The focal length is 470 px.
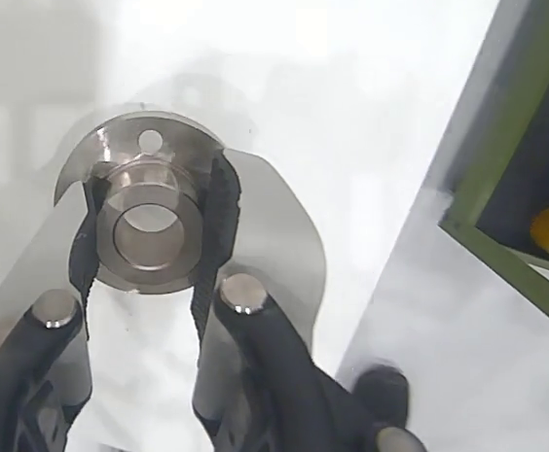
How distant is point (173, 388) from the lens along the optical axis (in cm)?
18.5

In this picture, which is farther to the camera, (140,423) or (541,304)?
(541,304)

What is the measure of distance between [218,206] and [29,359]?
5.8 centimetres

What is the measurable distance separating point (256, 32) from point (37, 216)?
0.098 meters

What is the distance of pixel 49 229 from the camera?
0.328ft

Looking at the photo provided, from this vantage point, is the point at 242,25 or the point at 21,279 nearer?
the point at 21,279

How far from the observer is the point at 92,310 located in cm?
17.0

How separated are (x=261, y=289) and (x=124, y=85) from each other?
3.56 inches

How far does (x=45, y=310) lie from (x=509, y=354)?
100.2 centimetres

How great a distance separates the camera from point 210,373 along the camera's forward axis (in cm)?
8.7

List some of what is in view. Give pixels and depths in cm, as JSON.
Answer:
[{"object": "small metal cylinder", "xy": [146, 225], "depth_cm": 12.3}, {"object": "green metal rack", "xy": [532, 105], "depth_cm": 64.4}]

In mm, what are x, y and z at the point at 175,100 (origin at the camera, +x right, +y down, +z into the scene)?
(-32, -39, 145)

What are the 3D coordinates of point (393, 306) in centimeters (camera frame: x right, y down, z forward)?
(19.8, 14.3, 89.5)

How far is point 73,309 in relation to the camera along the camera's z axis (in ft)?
0.267

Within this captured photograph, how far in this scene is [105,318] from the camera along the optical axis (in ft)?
0.562

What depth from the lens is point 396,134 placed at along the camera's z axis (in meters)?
0.156

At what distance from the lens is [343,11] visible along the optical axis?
0.463 ft
